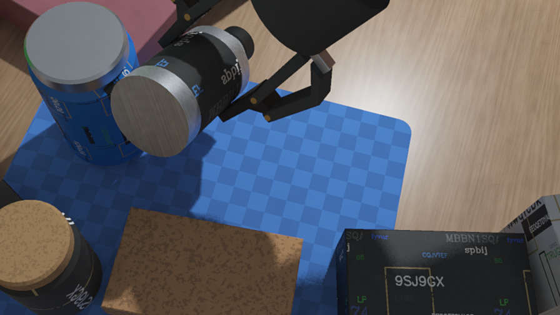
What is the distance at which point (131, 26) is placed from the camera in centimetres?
52.1

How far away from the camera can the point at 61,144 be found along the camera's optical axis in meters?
0.521

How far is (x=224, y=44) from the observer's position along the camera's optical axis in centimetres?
42.7

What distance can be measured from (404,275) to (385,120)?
0.534 ft

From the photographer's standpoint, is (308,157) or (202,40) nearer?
(202,40)

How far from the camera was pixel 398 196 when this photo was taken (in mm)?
519

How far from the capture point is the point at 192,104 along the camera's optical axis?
385mm

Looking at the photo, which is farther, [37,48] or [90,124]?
[90,124]

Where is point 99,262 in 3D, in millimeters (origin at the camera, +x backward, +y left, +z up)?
(-463, 137, -79)

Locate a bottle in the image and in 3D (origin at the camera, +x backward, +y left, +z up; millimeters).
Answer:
(182, 89), at (-381, 60, 43)

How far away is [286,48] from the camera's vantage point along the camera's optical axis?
580 mm

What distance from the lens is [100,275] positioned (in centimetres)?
46.4

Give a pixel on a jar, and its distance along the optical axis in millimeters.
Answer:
[46,260], 379 millimeters

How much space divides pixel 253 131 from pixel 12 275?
0.235 metres

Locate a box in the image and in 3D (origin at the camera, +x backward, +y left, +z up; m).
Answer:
(200, 269), at (-0.456, 0.059, -0.083)

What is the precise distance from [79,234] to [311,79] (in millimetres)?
185

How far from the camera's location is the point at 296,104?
1.316 feet

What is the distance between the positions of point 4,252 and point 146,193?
0.144 meters

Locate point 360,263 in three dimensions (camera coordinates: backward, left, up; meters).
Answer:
(-0.439, -0.058, -0.076)

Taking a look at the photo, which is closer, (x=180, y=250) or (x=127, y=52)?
(x=127, y=52)
